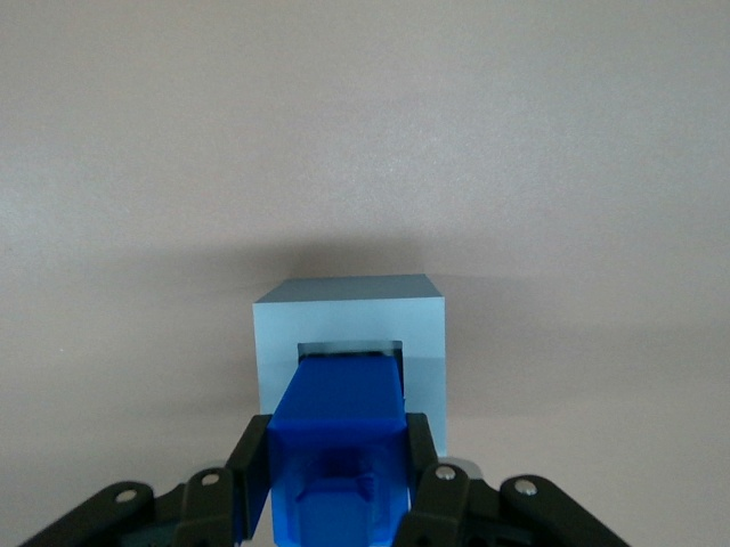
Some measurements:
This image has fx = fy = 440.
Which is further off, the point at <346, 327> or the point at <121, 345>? The point at <121, 345>.
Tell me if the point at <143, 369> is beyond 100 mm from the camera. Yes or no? Yes.
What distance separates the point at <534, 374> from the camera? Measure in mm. Approximately 290 mm.
